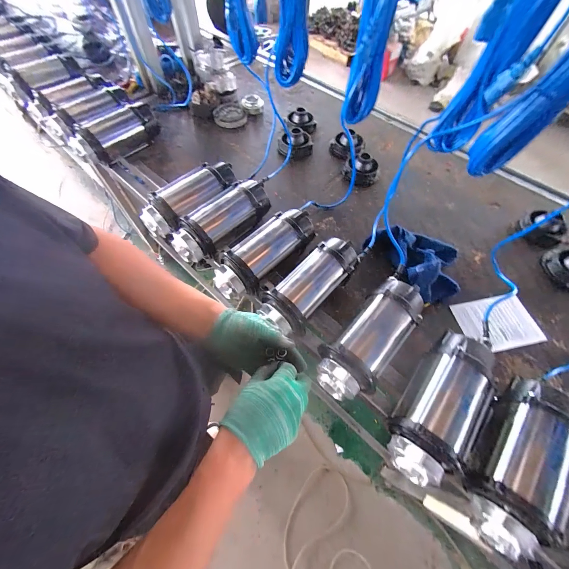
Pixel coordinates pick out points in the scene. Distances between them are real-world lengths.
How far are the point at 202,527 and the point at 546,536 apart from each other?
20.88 inches

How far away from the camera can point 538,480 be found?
43.4cm

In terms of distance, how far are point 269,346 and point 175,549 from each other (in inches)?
9.47

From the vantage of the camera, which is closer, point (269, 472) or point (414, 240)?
point (414, 240)

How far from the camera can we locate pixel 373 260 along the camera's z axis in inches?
30.36

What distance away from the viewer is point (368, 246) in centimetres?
71.9

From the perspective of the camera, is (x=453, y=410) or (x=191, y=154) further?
(x=191, y=154)

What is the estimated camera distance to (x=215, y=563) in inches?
43.23

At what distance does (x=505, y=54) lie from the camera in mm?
371

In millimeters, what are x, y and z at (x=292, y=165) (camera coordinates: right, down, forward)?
(31, -466, 987)

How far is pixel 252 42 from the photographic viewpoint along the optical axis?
664mm

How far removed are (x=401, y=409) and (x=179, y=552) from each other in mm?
439

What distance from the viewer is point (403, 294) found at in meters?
0.592

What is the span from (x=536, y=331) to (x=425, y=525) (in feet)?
3.593

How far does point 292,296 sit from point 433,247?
18.85 inches

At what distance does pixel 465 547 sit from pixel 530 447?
44.81 inches

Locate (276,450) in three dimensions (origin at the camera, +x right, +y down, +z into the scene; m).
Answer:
(-0.011, 0.212, 0.323)

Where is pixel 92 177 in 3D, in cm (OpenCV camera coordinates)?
(-137.9, -76.7, 181.4)

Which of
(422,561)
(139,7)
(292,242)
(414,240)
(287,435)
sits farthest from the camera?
(422,561)

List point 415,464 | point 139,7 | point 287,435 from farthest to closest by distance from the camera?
point 139,7, point 415,464, point 287,435

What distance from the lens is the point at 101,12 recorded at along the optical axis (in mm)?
1349

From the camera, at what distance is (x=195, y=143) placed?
1.084 meters

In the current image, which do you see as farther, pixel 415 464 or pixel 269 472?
pixel 269 472
